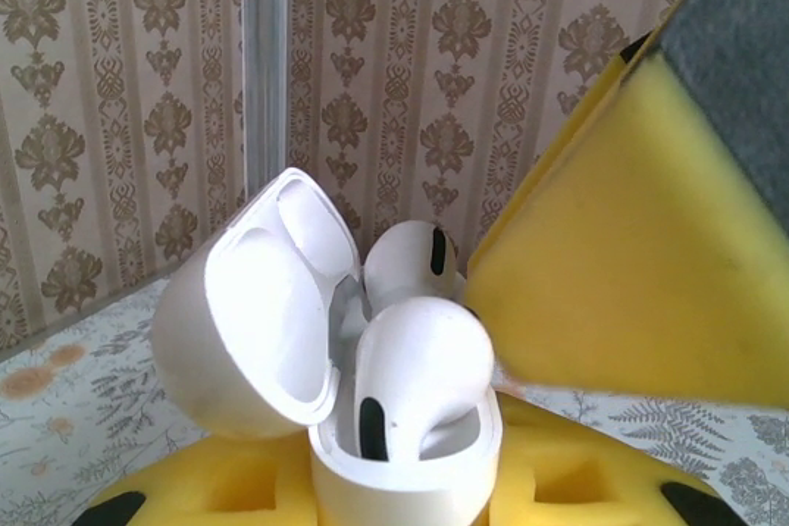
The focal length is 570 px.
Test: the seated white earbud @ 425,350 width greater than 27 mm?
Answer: Nope
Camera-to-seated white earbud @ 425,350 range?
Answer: 61 mm
